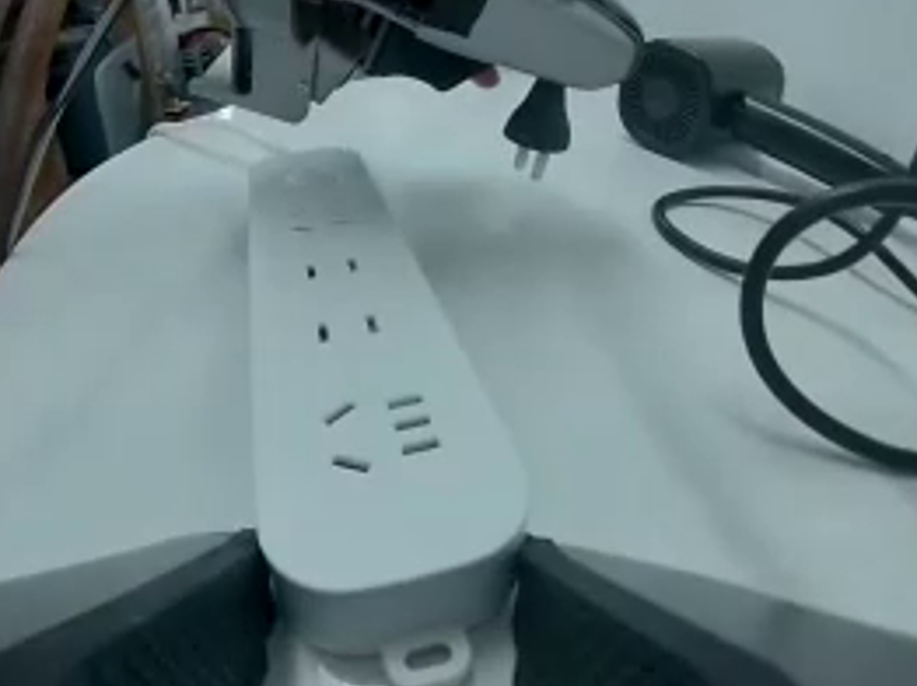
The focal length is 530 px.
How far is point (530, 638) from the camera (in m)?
0.08
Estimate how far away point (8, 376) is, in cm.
16.4
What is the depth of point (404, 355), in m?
0.11
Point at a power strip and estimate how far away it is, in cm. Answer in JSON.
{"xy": [390, 484], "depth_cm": 9.5}
